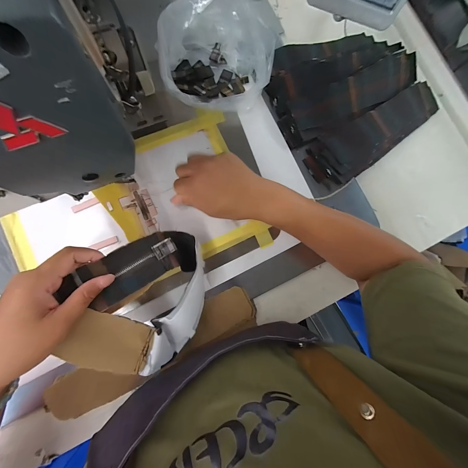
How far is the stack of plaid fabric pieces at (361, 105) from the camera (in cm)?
39.1
